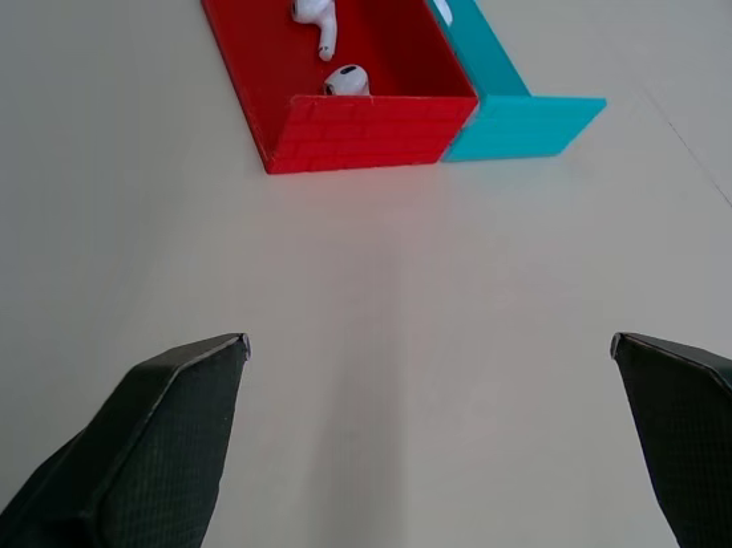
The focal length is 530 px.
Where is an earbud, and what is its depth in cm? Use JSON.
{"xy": [348, 80], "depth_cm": 20.4}
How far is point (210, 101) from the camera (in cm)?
19.2
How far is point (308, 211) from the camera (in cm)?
18.6
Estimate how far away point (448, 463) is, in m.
0.162
